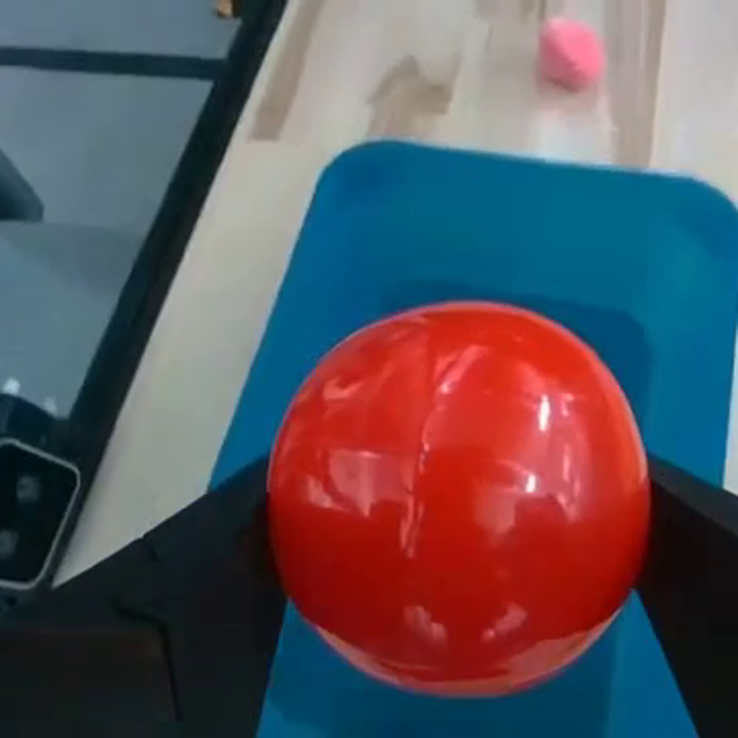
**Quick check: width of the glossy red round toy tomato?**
approximately 50 millimetres

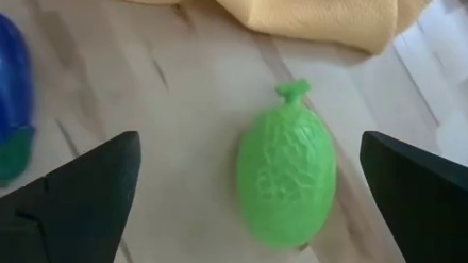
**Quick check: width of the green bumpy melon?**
approximately 47 millimetres

